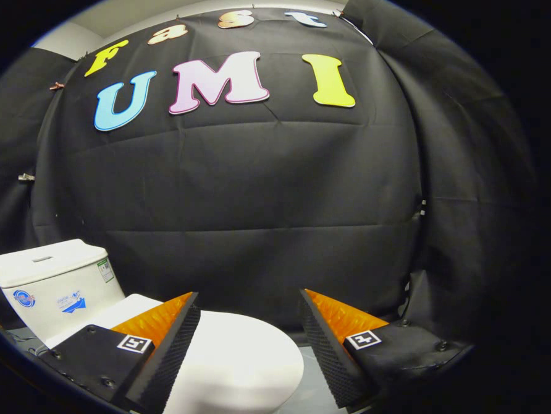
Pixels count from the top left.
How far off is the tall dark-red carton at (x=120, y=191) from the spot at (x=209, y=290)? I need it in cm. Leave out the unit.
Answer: No tall dark-red carton in view
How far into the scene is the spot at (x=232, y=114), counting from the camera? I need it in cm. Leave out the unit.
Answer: 59
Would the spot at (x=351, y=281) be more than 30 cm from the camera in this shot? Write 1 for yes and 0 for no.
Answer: 1
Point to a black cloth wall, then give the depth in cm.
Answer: (x=244, y=214), 61 cm
